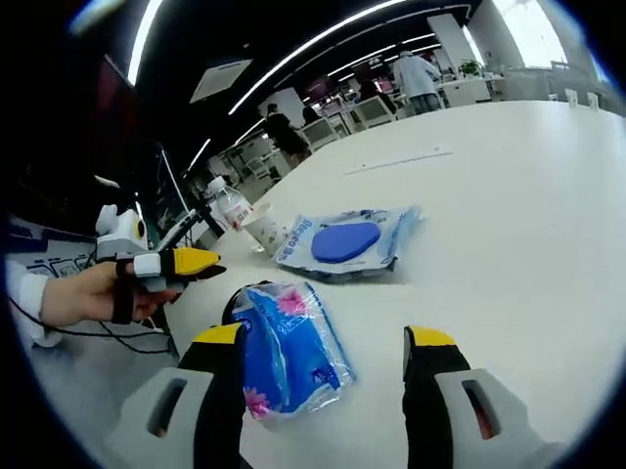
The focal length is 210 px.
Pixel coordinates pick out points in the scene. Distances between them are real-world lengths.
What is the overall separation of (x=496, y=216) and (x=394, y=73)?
275.3 cm

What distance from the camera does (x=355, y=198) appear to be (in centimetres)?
38.9

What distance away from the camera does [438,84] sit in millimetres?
1837

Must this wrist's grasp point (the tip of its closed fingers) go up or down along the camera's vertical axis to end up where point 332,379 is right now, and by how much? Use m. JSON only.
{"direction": "down", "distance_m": 0.055}

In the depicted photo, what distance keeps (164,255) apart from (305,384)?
0.18 metres

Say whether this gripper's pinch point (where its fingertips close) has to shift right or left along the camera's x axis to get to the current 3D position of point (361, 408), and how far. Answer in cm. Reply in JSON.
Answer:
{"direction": "right", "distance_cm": 1.8}

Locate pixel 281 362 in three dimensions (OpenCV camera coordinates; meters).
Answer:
(-0.034, 0.103, 0.146)

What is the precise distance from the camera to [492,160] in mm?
252

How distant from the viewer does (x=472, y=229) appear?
0.617 feet

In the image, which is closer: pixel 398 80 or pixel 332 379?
pixel 332 379

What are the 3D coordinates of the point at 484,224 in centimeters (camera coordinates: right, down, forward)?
(18.5, -1.6, 18.2)

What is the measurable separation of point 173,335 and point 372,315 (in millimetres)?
436

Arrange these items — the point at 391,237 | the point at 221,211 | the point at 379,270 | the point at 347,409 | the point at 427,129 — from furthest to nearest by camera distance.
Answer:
the point at 427,129, the point at 221,211, the point at 391,237, the point at 379,270, the point at 347,409

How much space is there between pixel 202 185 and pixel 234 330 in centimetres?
602.4

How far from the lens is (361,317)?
7.32 inches

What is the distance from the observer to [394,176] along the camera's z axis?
15.07 inches

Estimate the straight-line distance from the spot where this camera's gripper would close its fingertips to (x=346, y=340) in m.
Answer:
0.06

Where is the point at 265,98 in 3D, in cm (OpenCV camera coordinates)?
(-156.0, -382.4, 453.2)

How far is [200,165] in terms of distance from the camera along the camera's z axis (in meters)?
4.72

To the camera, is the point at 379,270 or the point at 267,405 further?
the point at 379,270

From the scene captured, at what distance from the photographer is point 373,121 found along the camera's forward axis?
2353 millimetres

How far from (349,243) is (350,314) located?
100 millimetres

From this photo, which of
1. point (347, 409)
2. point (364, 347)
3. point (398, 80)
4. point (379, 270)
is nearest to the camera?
point (347, 409)

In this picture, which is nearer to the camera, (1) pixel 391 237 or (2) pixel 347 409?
(2) pixel 347 409

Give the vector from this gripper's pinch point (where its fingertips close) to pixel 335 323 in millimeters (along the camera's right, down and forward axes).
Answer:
(2, 31, 67)

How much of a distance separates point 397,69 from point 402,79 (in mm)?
147

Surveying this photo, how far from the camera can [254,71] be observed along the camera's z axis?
306.3cm
